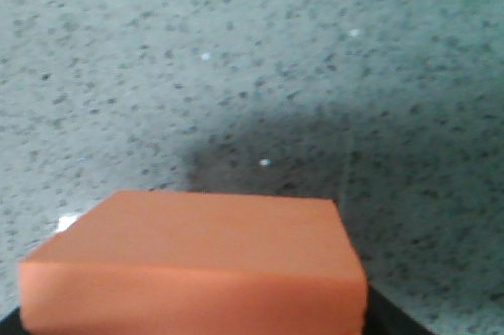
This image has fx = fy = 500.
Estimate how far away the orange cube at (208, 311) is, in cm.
8.6
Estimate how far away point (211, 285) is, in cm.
8.5
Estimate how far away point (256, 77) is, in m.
0.165
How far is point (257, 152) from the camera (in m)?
0.167
